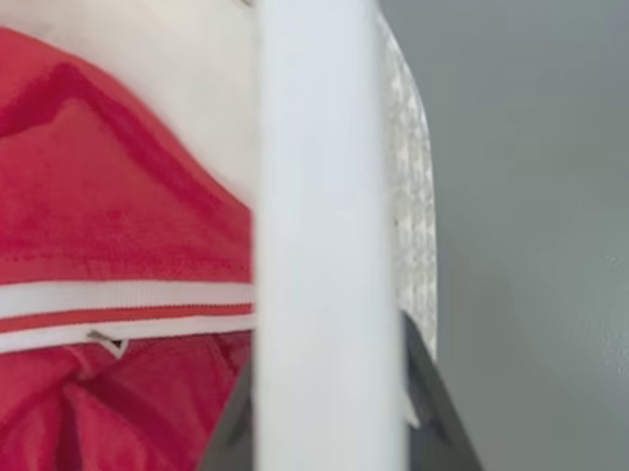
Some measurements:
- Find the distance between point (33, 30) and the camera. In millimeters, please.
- I'd estimate 195 mm.
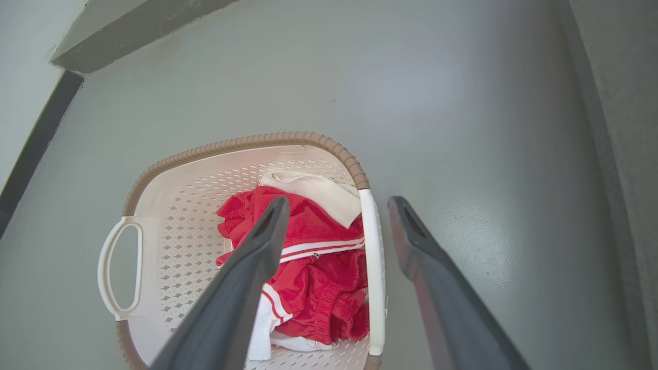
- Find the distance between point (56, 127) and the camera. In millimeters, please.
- I'd estimate 663 mm.
